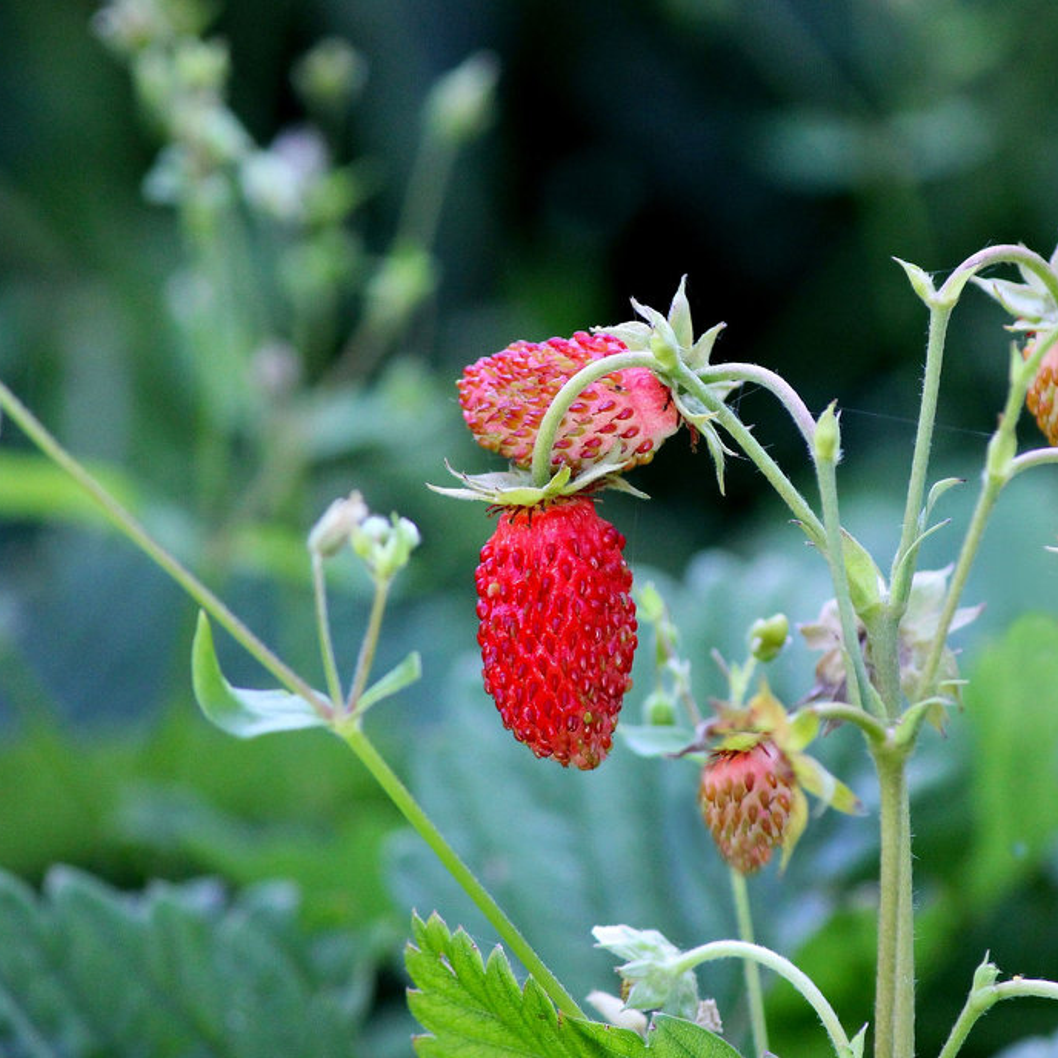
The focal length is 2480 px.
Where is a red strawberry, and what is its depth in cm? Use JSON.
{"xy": [557, 628], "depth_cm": 16.8}
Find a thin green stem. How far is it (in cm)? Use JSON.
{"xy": [136, 528], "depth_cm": 18.3}
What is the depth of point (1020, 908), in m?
0.257
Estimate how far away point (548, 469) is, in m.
0.170
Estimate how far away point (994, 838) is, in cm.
24.9
